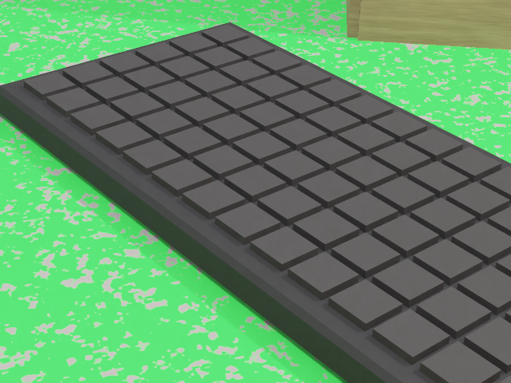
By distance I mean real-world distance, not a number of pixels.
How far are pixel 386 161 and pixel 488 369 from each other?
4.66 inches

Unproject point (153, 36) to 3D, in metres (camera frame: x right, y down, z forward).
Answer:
(-0.052, -0.080, 0.529)

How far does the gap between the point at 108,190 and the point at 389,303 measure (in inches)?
4.94

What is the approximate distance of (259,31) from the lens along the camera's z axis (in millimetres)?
540

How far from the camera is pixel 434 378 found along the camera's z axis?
0.290 meters

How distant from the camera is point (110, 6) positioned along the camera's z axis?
56.2 cm

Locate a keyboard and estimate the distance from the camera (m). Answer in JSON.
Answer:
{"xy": [297, 198], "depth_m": 0.366}

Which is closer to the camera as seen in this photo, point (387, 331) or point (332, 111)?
point (387, 331)

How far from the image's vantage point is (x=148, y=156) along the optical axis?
0.388 metres

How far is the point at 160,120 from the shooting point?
16.29 inches

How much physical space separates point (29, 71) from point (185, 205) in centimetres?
16.0

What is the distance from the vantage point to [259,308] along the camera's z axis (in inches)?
13.07

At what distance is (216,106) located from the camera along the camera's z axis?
1.397 ft

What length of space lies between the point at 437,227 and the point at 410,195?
0.022m

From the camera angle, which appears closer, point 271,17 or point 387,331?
point 387,331

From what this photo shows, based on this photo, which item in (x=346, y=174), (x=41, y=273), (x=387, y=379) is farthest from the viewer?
(x=346, y=174)

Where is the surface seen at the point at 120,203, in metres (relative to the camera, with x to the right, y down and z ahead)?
(-0.050, 0.004, 0.385)

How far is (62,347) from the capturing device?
319 mm
